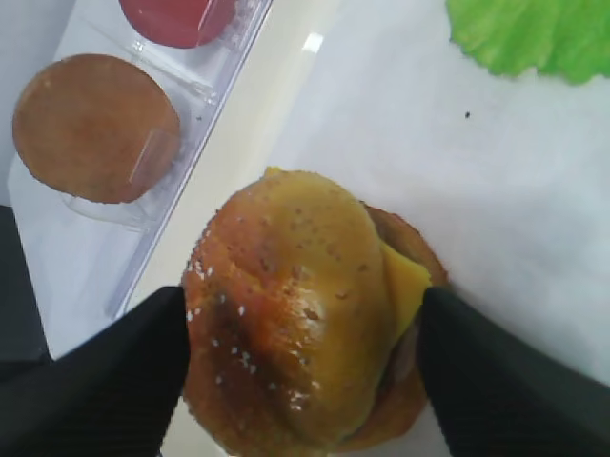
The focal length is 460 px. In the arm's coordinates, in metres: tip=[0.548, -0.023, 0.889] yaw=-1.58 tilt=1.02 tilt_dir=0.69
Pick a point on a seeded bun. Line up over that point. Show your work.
Seeded bun: at (299, 373)
Going straight down, the gripper lands at: (305, 309)
Offset right in the image: about -0.001 m
Offset up in the image: about -0.016 m
Image right, in the arm's axes = (cos(yaw), sin(yaw)) = (cos(-1.58), sin(-1.58)) = (-0.009, -1.000)
Image up, in the arm's axes = (-sin(yaw), cos(yaw)) = (1.000, -0.009)
Move = offset right * image right + offset up * image up = -0.001 * (-0.009, -1.000) + (-0.016) * (1.000, -0.009) = (-0.016, 0.001) m
Target = tip + move = (0.548, -0.023) + (-0.016, 0.001) = (0.532, -0.022) m
Length of the move = sqrt((-0.016)^2 + 0.001^2) = 0.016 m
Lined up before the move (within 0.02 m)? 0.016 < 0.02, so yes
